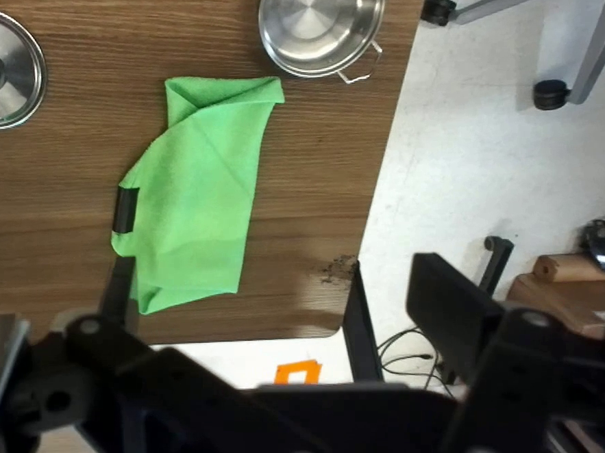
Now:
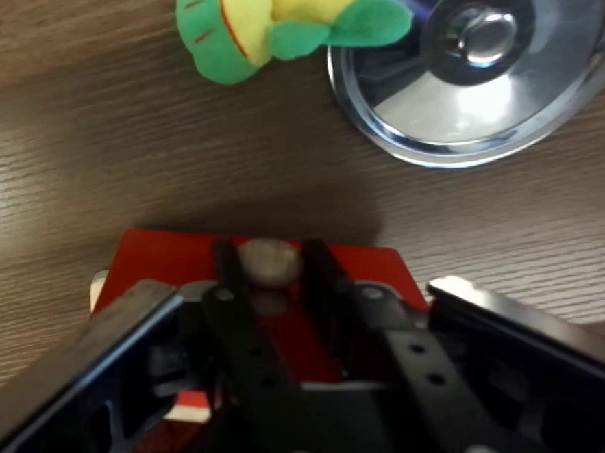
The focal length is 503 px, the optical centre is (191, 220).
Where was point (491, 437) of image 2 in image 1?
on the gripper
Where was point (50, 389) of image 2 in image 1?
on the gripper
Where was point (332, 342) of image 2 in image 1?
on the gripper
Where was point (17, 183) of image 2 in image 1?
out of view
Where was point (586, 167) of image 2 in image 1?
[41, 143]
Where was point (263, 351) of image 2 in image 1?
on the gripper
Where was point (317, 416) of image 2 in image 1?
on the gripper
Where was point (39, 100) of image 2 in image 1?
out of view
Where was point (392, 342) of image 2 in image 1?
on the gripper
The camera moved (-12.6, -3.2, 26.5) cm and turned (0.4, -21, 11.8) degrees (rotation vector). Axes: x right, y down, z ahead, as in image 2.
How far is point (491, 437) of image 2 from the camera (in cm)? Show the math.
Same point in image 1: it moves with the camera, so can't triangulate
Estimated depth ≈ 7.3 cm
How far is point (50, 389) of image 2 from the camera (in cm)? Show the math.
Same point in image 1: it moves with the camera, so can't triangulate
Estimated depth ≈ 9.2 cm
